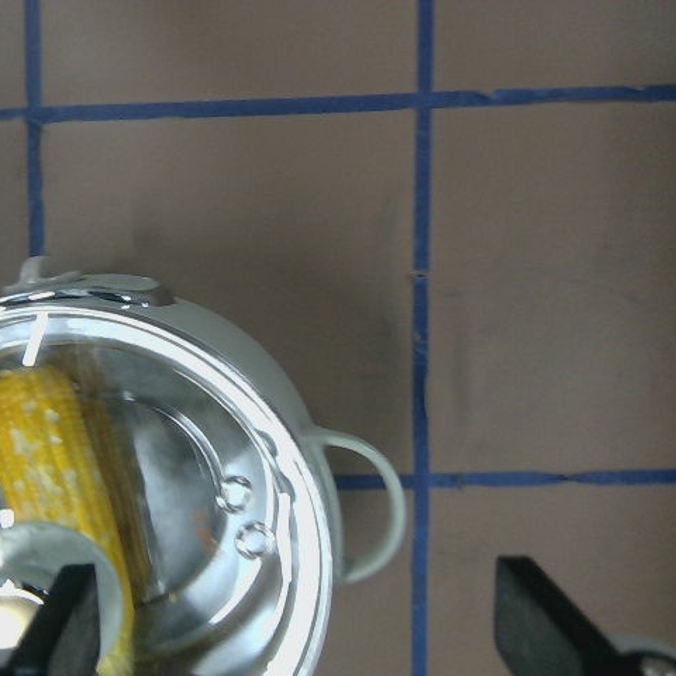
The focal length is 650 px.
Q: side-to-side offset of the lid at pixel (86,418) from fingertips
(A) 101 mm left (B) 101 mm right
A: A
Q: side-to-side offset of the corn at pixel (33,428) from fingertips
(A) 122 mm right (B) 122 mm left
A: B
